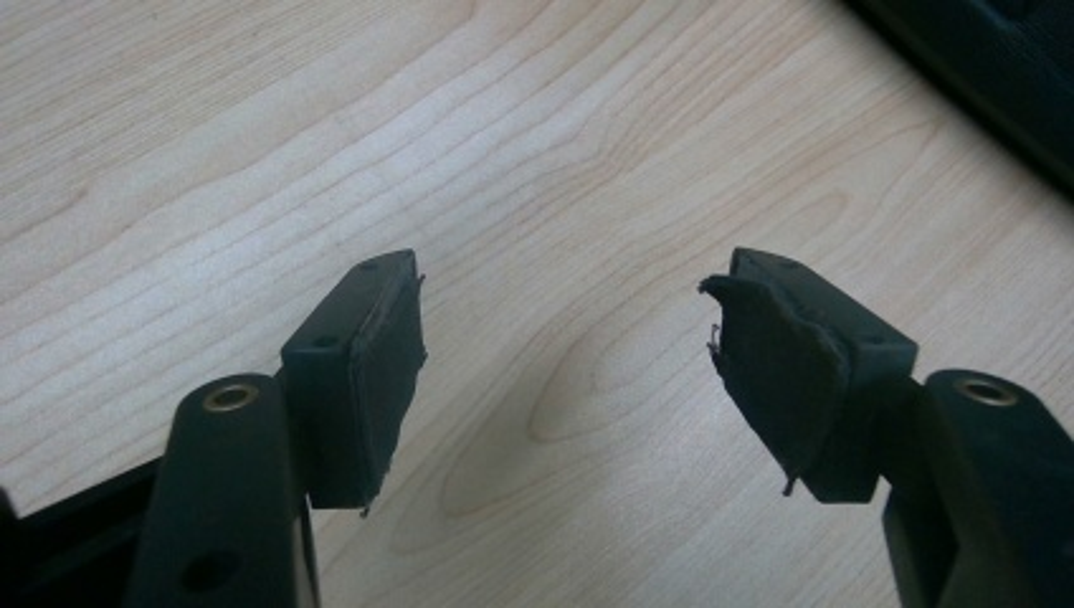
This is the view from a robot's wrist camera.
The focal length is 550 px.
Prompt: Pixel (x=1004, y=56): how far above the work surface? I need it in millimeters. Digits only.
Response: 21

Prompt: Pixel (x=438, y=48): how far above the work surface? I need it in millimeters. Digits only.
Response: 0

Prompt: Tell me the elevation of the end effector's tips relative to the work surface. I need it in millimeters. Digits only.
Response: 49

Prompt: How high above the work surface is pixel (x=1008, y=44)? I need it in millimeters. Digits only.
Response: 24

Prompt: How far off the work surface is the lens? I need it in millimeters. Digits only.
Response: 152

